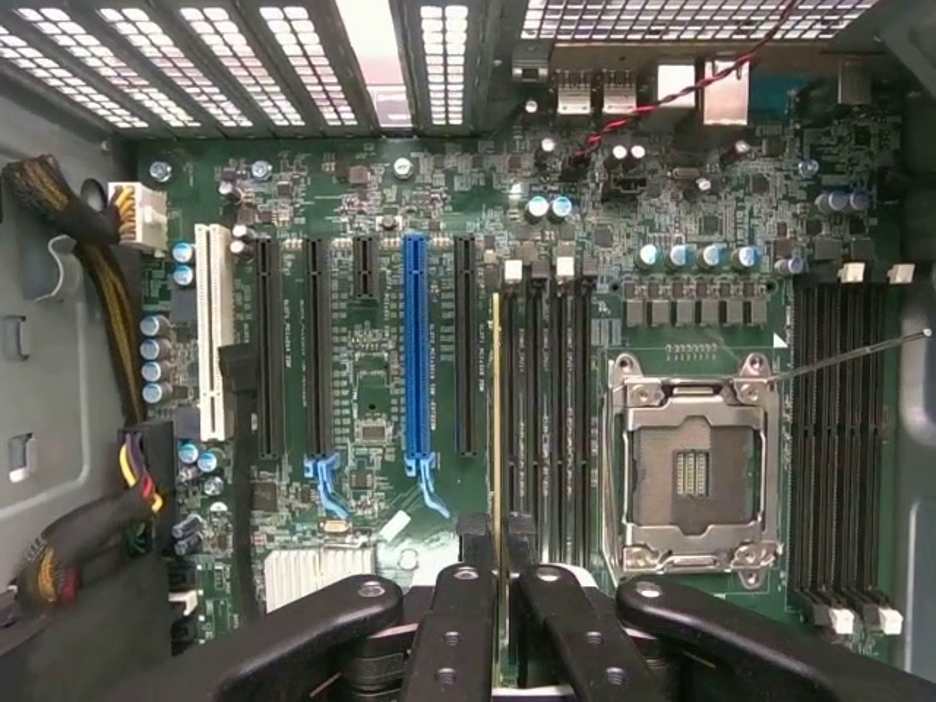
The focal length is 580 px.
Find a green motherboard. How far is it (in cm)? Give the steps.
Pixel: (345, 233)
Edge pixels: (171, 378), (799, 361)
Size in the image = sqrt((799 - 171)^2 + (378 - 361)^2) = 628 px
True size ≈ 26.6 cm
Depth = focal length * true size / size in the image = 580 * 26.6 / 628 = 24.6 cm
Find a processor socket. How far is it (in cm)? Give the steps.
Pixel: (691, 442)
Edge pixels: (691, 378), (691, 572)
Size in the image = 572 - 378 = 194 px
True size ≈ 8.3 cm
Depth = focal length * true size / size in the image = 580 * 8.3 / 194 = 24.8 cm
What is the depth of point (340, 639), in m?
0.091
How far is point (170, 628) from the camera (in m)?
0.223
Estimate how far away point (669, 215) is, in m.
0.242
